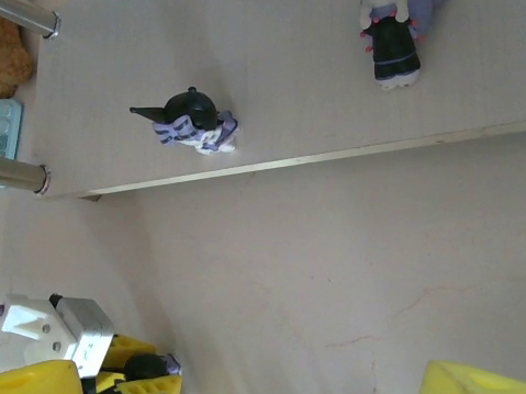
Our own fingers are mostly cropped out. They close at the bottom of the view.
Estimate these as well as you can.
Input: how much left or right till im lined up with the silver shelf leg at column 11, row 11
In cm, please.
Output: From here, 22.3 centimetres to the left.
